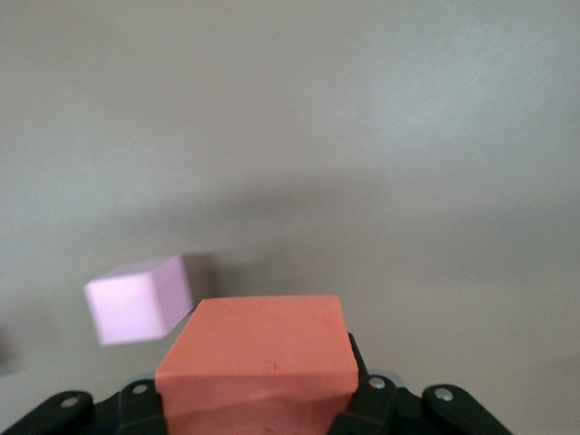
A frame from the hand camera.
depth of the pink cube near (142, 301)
roughly 293 mm
